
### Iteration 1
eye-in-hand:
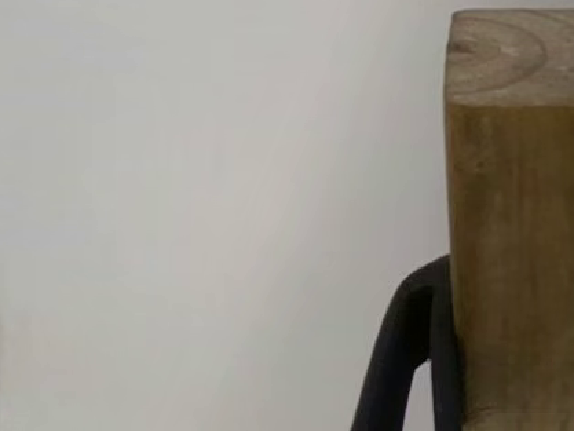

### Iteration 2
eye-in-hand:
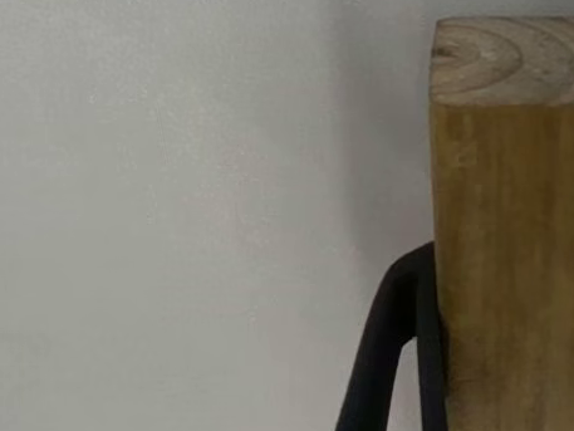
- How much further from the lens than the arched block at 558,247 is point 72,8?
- 4.1 cm
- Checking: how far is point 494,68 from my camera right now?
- 9.1 cm
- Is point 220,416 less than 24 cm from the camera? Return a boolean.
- True
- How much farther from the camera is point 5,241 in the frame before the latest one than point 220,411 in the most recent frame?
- 12.7 cm
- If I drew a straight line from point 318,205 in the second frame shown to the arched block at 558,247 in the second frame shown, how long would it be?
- 5.1 cm
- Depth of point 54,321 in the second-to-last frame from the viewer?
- 30.4 cm
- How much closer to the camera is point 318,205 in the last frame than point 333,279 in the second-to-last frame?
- 13.4 cm
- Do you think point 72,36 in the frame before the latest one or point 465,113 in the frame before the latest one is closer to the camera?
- Point 465,113 in the frame before the latest one
